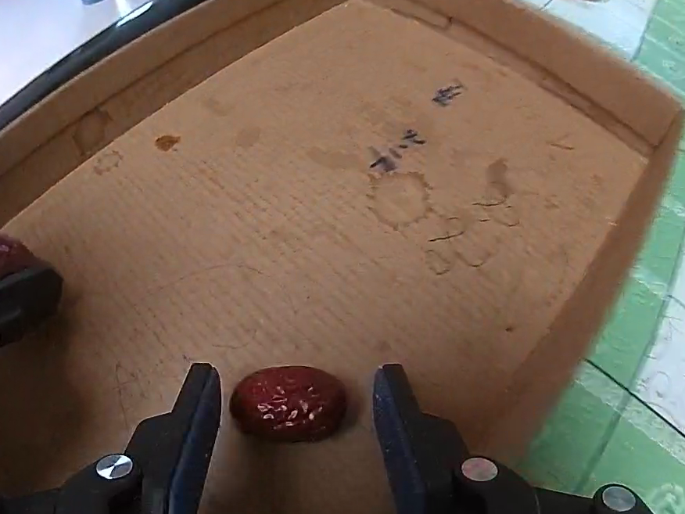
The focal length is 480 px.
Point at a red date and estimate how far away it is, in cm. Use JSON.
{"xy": [280, 402], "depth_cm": 12.4}
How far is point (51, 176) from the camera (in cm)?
19.5
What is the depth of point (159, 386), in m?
0.146
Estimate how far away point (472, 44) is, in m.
0.222
